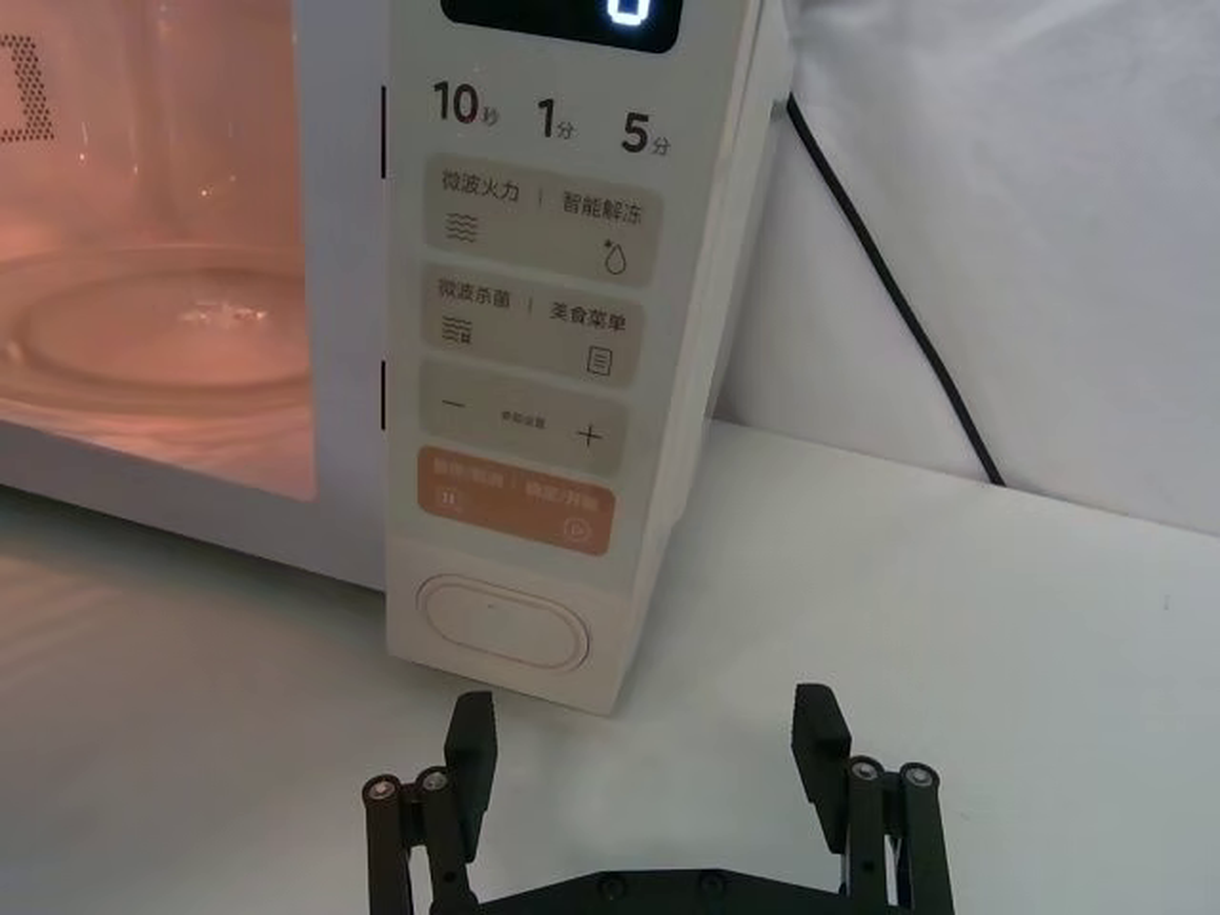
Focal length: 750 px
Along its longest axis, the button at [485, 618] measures 57 mm.
